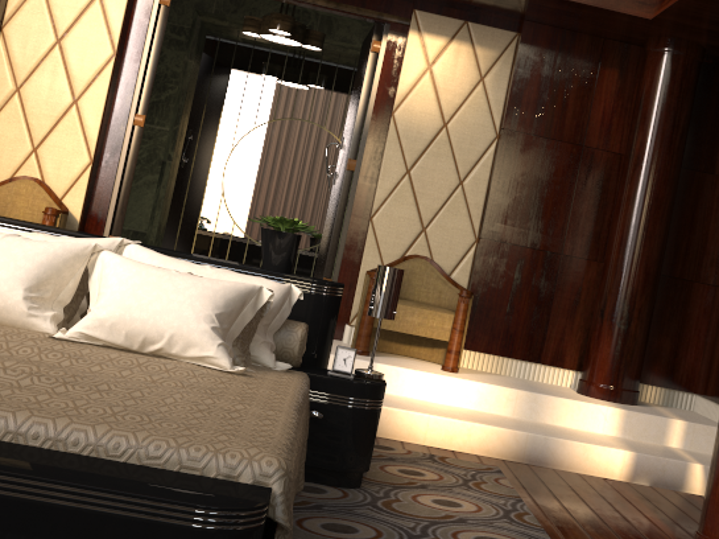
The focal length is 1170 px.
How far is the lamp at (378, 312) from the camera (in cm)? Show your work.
Opposite edges: (390, 265), (368, 377)
Actual size ≈ 39.7 cm
Size in the image = √((390 - 368)² + (377 - 265)²) = 114 px
Depth = focal length × actual size / size in the image = 1170 × 39.7 / 114 = 407.4 cm
